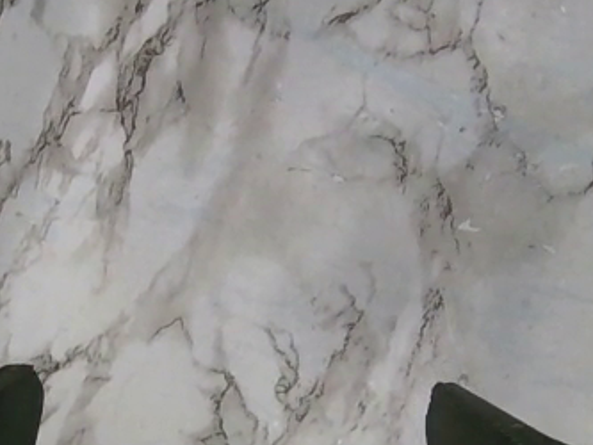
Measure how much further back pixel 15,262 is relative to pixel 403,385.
Approx. 5 centimetres

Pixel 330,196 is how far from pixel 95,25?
Approx. 11 centimetres

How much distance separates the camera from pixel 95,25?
Approx. 27 centimetres

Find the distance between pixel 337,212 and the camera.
Approx. 24 centimetres

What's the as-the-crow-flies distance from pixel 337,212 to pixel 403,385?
Approx. 6 centimetres

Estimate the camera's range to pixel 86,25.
Approx. 27 centimetres

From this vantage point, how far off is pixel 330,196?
Approx. 25 centimetres

